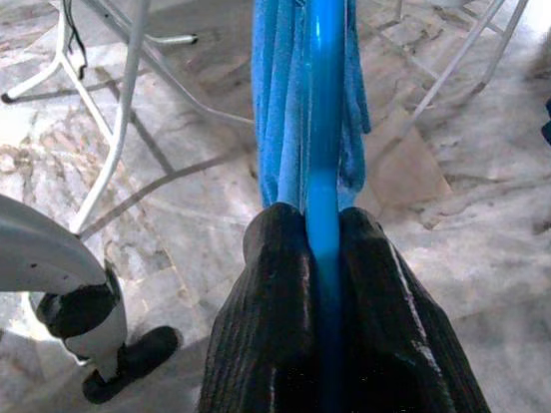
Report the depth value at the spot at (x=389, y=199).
999 mm

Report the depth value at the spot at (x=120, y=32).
772 mm

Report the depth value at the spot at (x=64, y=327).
505 mm

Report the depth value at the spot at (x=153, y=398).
757 mm

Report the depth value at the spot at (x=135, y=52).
780 mm

